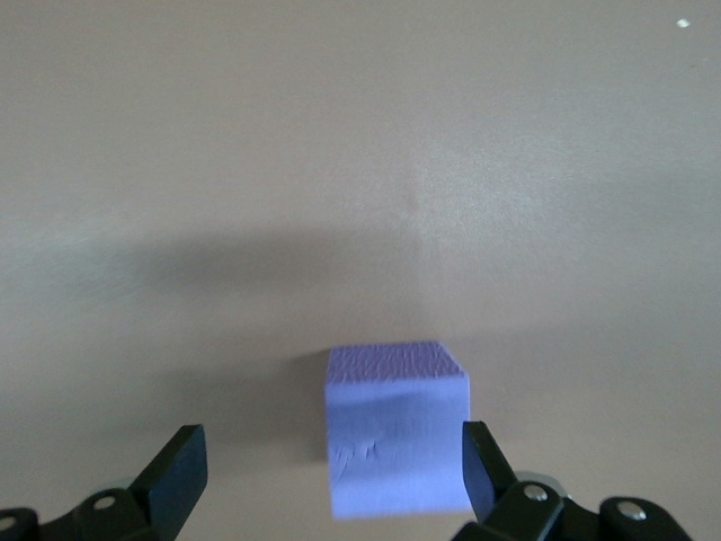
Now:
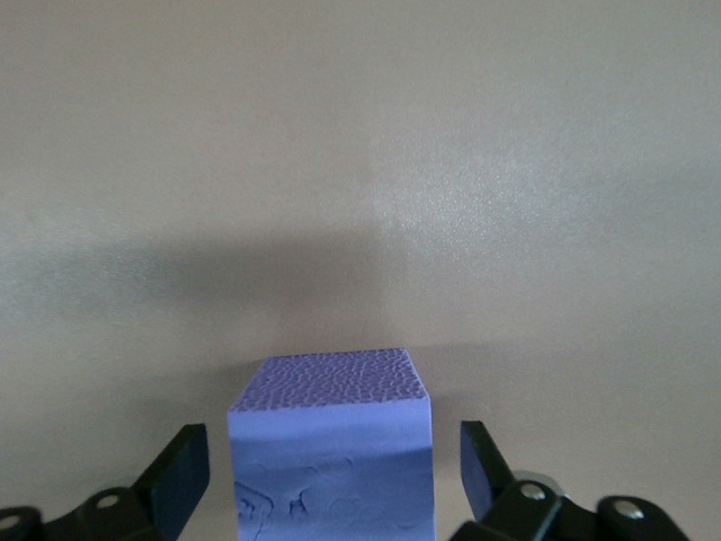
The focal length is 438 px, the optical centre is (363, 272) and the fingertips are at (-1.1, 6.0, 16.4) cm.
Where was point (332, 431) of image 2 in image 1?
[399, 399]
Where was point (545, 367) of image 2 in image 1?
[566, 356]
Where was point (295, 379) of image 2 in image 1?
[363, 363]
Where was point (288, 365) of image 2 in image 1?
[353, 353]
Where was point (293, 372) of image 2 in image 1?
[359, 358]
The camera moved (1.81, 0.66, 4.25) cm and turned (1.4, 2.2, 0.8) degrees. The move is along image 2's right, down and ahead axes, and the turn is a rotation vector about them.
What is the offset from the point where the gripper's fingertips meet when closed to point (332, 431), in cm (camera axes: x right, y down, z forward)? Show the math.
Same point in image 1: (399, 399)
Lens distortion: small
With the camera's turn undone = (399, 399) rotated by (-1.4, -2.2, -0.8) degrees = (384, 410)
Parallax in x = 384 - 332 = 52 px
Pixels from centre = 384 - 363 = 21 px
Depth = (focal length × move right - pixels from centre × move ahead) / parallax = (438 × 1.81 - 21 × 4.25) / 52 = (792.78 - 89.25) / 52 = 703.53 / 52 = 13.5 cm
Right of the camera = (x - centre x) × depth / focal length = (332 - 363) × 13.5 / 438 = -1.0 cm
Down from the camera = (y - centre y) × depth / focal length = (431 - 272) × 13.5 / 438 = 4.9 cm
From the fingertips = (right, down, depth) - fingertips = (-1.0, 4.9, 13.5) - (-1.1, 6.0, 16.4) = (0.1, -1.1, -2.9) cm
Would the fingertips close on that exact spot? maybe
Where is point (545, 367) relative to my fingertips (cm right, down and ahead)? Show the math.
Same point in image 1: (566, 356)
Lens distortion: small
With the camera's turn undone = (566, 356) rotated by (-1.4, -2.2, -0.8) degrees = (548, 363)
Parallax in y = 363 - 367 = -4 px, too small to triangulate
Estimated depth ≈ 19.0 cm
Right of the camera = (x - centre x) × depth / focal length = (545 - 363) × 19.0 / 438 = 7.9 cm
Down from the camera = (y - centre y) × depth / focal length = (367 - 272) × 19.0 / 438 = 4.1 cm
From the fingertips = (right, down, depth) - fingertips = (7.9, 4.1, 19.0) - (-1.1, 6.0, 16.4) = (9.0, -1.9, 2.6) cm
Would the fingertips close on that exact spot? no
